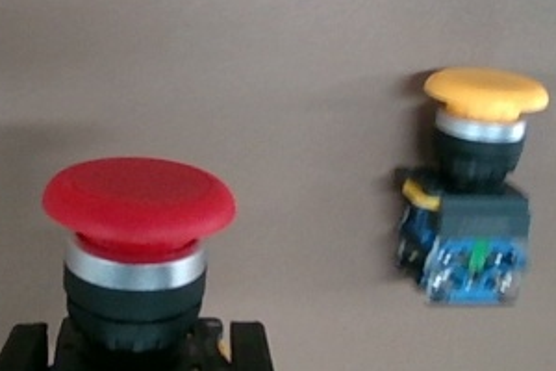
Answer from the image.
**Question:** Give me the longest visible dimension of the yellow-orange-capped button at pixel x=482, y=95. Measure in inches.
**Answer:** It comes to about 1.5 in.

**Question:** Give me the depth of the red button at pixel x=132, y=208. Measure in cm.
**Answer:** The depth is 14.1 cm.

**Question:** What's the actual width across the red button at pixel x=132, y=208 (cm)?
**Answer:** My estimate is 3.9 cm.

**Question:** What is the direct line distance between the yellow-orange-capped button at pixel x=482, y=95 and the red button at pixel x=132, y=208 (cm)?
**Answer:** approx 14.1 cm

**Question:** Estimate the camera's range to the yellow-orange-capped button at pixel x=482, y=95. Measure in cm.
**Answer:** Close to 23.1 cm.

